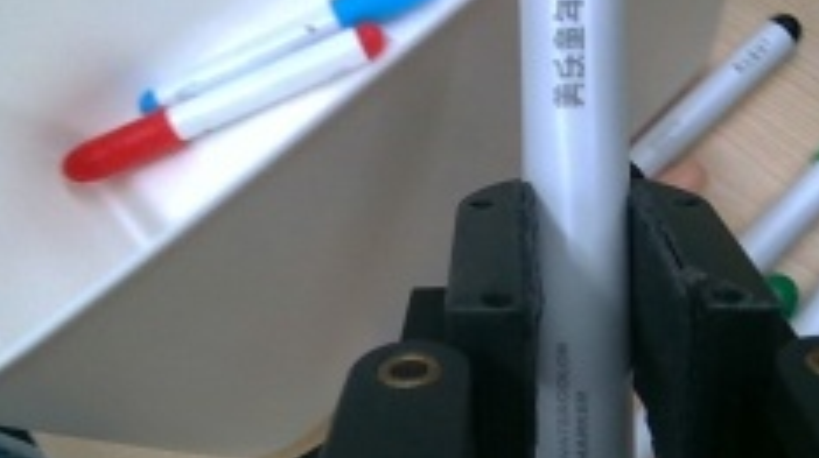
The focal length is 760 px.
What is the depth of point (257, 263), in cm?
15.1
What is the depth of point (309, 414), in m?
0.23
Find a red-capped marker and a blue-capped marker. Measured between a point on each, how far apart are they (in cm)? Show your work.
Red-capped marker: at (155, 134), depth ≈ 29.5 cm
Blue-capped marker: at (376, 1), depth ≈ 30.5 cm
Offset in the image plane ≈ 10.0 cm
Depth offset = 30.5 - 29.5 = 1.0 cm
Distance = √(offset in the image plane² + depth offset²) = √(10.0² + 1.0²) = 10.0 cm
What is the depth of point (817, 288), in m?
0.25
